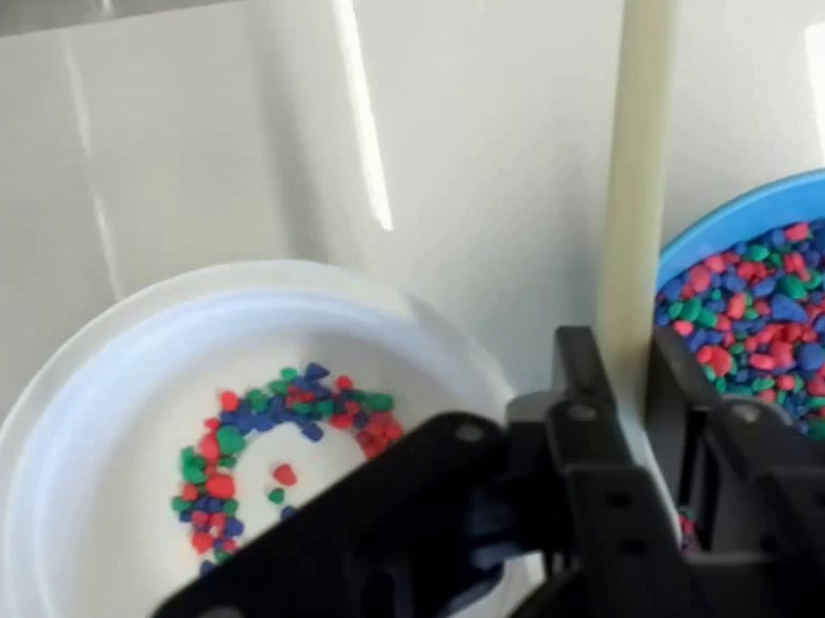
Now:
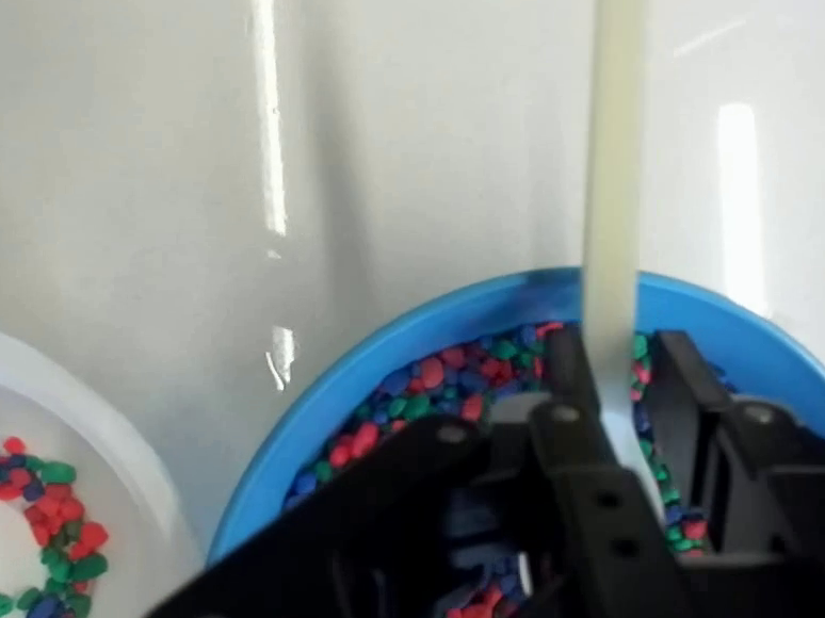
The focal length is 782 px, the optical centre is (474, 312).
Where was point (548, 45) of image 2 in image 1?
out of view
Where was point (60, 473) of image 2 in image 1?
[380, 403]
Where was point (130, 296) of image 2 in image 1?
[418, 250]
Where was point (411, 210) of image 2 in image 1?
hidden
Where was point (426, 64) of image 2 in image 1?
hidden
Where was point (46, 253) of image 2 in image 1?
[348, 221]
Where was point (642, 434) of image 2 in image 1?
out of view
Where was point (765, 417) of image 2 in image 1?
on the gripper
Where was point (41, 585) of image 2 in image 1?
hidden
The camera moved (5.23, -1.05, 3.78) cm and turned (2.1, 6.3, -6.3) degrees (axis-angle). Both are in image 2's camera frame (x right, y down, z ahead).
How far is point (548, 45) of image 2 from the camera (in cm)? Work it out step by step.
Same point in image 1: out of view, so can't triangulate
Estimated depth ≈ 24.5 cm
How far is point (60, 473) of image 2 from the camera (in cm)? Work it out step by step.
Same point in image 1: (380, 403)
Lens distortion: small
Without the rotation = (380, 403) rotated by (-2.1, -6.3, 6.3) degrees = (279, 418)
Parallax in x = 279 - 60 = 219 px
Pixels from centre = 279 - 474 = -195 px
Depth = (focal length · move right - pixels from centre · move ahead) / parallax = (782 · 5.23 - (-195) · 3.78) / 219 = (4089.86 - (-737.1)) / 219 = 4826.96 / 219 = 22.0 cm
